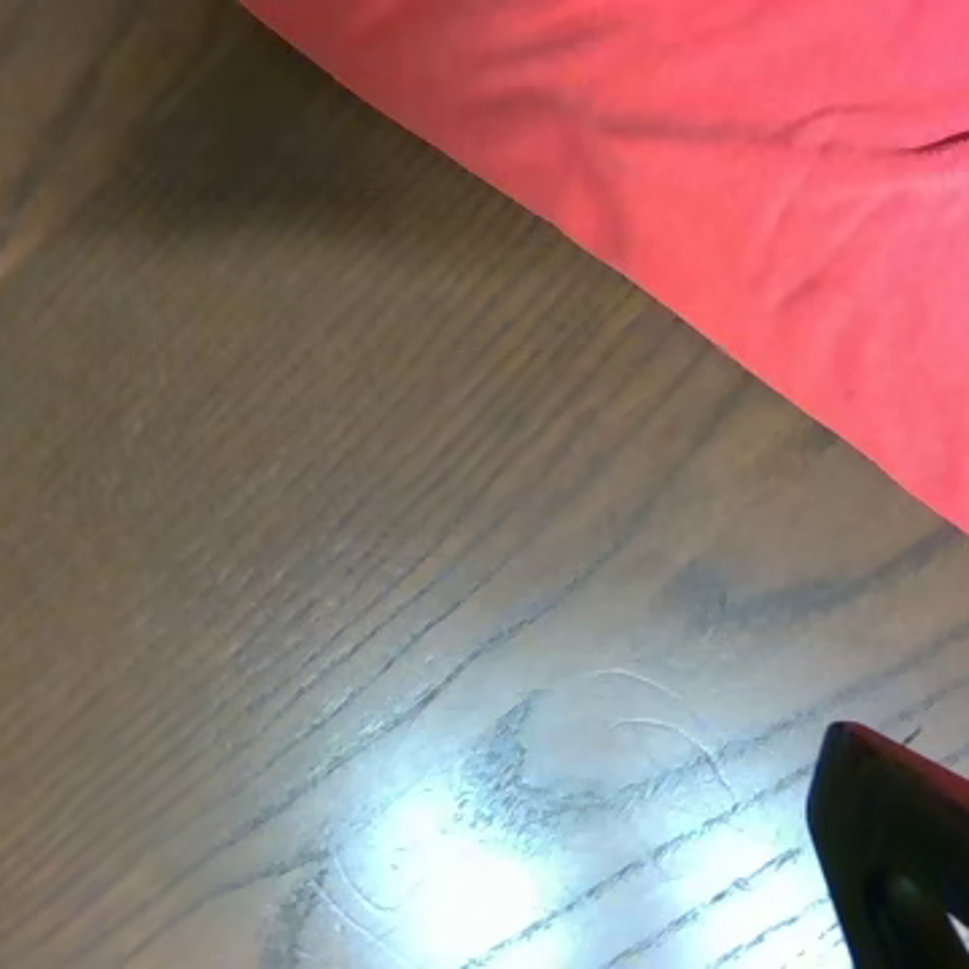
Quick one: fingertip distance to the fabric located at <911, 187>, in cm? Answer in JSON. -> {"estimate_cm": 20.5}
